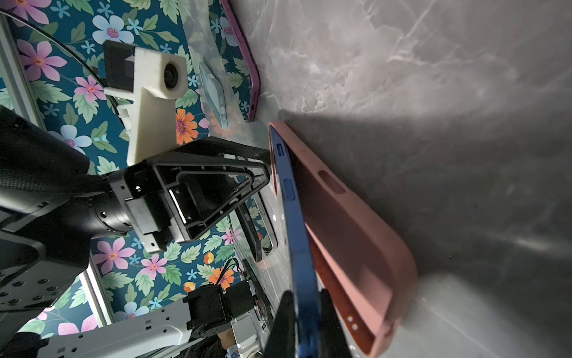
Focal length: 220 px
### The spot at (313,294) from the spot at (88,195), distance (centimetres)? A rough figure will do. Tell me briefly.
I get 22 centimetres.

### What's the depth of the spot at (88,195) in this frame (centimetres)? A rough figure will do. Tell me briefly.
Looks like 20 centimetres.

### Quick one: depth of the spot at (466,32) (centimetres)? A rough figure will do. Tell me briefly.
6 centimetres or so.

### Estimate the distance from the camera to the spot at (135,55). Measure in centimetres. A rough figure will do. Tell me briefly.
I'd say 17 centimetres.

